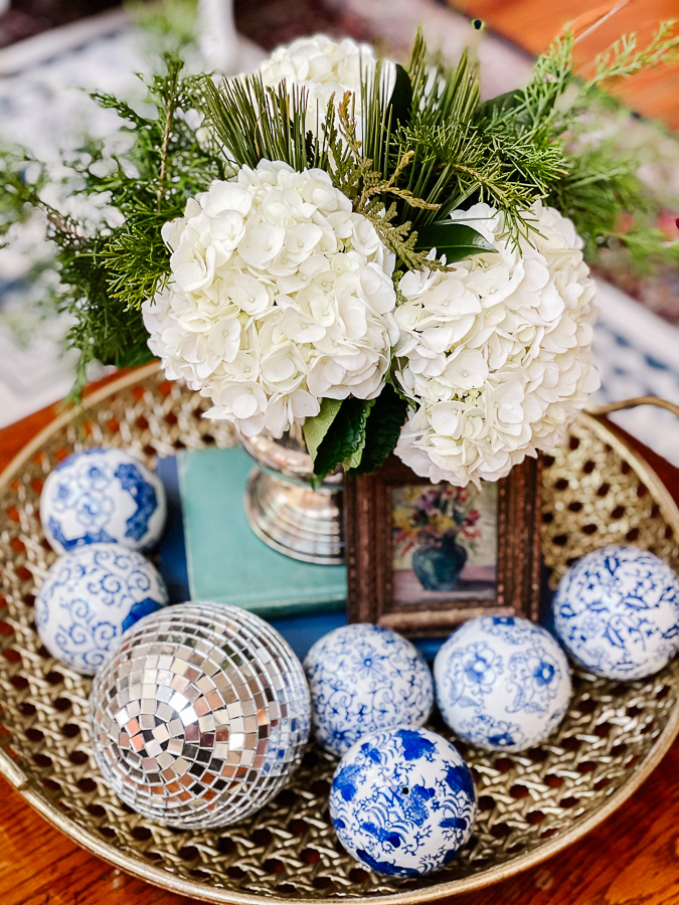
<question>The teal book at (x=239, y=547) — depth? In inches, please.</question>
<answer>40.7</answer>
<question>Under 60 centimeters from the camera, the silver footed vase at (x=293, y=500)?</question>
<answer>no</answer>
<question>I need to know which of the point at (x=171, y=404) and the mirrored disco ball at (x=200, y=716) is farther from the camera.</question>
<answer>point at (x=171, y=404)</answer>
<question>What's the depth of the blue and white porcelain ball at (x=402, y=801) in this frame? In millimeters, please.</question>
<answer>827</answer>
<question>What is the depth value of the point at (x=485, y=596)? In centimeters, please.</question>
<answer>98.6</answer>
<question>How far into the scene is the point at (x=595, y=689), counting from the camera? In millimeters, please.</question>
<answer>973</answer>
